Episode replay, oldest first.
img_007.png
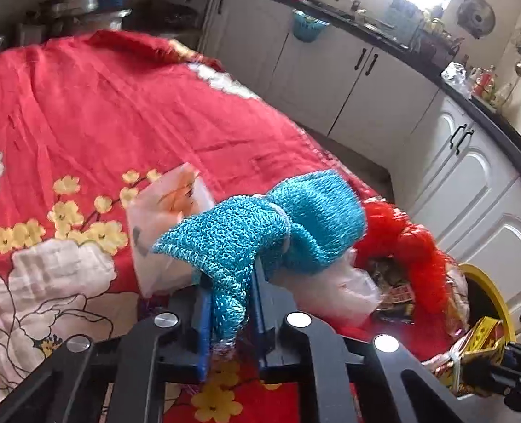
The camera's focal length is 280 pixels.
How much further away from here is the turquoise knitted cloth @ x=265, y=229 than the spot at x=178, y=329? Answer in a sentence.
Depth difference is 51 mm.
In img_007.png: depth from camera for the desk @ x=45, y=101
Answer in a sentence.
Its depth is about 239 mm.
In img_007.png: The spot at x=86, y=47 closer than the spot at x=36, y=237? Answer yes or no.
no
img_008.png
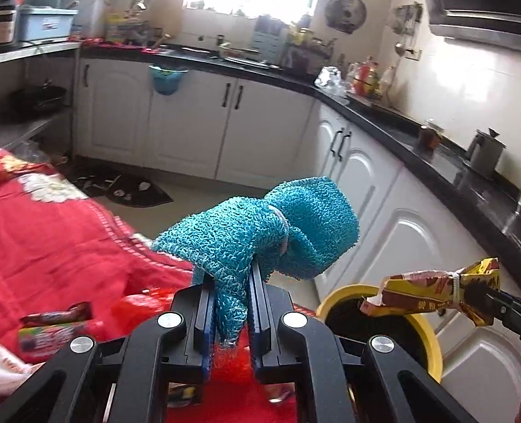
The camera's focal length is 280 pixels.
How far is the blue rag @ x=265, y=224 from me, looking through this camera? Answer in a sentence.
The depth is 122 mm.
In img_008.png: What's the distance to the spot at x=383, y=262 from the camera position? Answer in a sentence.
That's 718 mm.
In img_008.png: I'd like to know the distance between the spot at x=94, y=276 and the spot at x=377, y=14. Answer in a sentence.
I get 2237 mm.
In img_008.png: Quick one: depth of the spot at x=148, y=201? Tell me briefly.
Looks like 1405 mm.
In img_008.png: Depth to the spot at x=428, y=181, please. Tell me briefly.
Approximately 564 mm.
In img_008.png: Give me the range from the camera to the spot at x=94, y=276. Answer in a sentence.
That's 294 mm.
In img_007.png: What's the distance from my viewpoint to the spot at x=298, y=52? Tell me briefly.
Somewhere near 1266 mm.
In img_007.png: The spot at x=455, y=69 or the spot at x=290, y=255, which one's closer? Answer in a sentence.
It looks like the spot at x=290, y=255 is nearer.
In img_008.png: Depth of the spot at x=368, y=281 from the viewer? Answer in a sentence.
It's roughly 766 mm from the lens.
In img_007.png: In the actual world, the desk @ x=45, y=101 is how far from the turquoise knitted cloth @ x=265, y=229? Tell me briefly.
305 mm or so.
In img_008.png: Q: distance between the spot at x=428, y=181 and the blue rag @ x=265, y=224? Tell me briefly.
Around 587 mm, point to point.
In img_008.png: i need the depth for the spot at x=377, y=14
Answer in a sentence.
The spot at x=377, y=14 sits about 1560 mm away.
